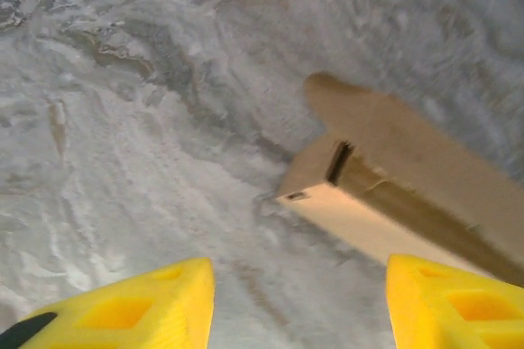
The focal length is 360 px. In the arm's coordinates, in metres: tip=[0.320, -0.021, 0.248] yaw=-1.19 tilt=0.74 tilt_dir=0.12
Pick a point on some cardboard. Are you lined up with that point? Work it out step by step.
Cardboard: pixel (383, 181)
Spot straight below the gripper: (237, 248)
Gap right in the picture ~ 0.063 m
Gap up in the picture ~ 0.038 m
Picture right, in the arm's axes = (cos(yaw), sin(yaw)) = (cos(-1.19), sin(-1.19)) = (0.372, -0.928)
Picture up, in the arm's axes = (-sin(yaw), cos(yaw)) = (0.928, 0.372)
Move = gap right * picture right + gap up * picture up = 0.063 * (0.372, -0.928) + 0.038 * (0.928, 0.372) = (0.059, -0.044) m
Target = tip + move = (0.320, -0.021) + (0.059, -0.044) = (0.379, -0.065) m
Length of the move = sqrt(0.059**2 + (-0.044)**2) = 0.074 m
Lined up (within 0.02 m)? 0.074 >= 0.02, so no
